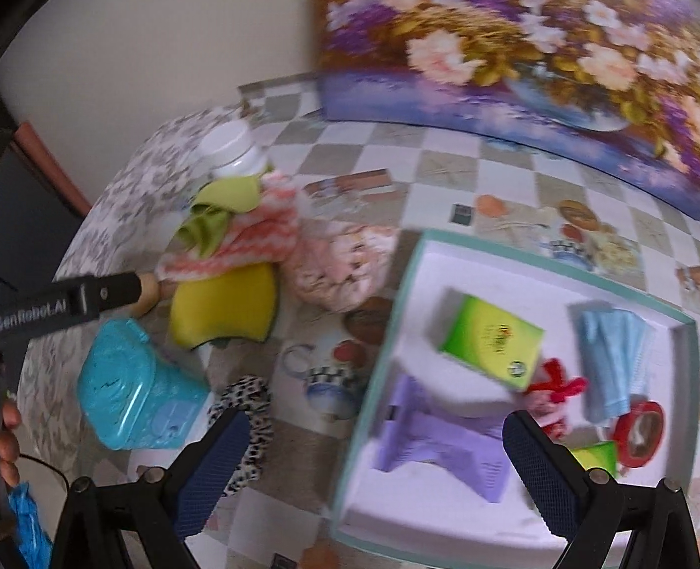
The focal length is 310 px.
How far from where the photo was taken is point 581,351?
18.9 centimetres

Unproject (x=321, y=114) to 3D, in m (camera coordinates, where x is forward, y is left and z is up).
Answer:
(0.403, 0.046, 0.253)

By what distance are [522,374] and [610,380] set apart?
80 mm

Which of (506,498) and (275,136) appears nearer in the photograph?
(506,498)

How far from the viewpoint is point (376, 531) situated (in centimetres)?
15.8

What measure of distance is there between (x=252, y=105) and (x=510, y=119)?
0.401 m

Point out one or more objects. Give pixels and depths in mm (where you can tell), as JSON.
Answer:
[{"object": "red ring", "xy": [639, 433]}, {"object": "flower painting", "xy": [542, 55]}, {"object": "green pack", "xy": [492, 338], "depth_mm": 185}, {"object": "red bow", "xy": [557, 388], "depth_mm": 164}, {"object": "teal-rimmed tray", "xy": [383, 368], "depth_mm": 195}, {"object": "purple cloth", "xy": [443, 443], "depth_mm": 147}]

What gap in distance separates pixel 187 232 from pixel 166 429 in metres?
0.150

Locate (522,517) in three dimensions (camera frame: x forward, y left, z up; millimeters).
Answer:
(141, -119, -160)

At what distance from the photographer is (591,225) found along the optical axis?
24.3 centimetres

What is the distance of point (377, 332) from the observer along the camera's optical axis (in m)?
0.231

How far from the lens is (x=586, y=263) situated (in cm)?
22.5

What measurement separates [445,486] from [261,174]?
0.294 m

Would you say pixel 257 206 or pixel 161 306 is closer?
pixel 257 206

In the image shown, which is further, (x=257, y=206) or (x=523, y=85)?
(x=523, y=85)

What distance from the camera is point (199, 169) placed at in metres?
0.394

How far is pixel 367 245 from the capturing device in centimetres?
24.4

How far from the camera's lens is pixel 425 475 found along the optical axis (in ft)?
0.564
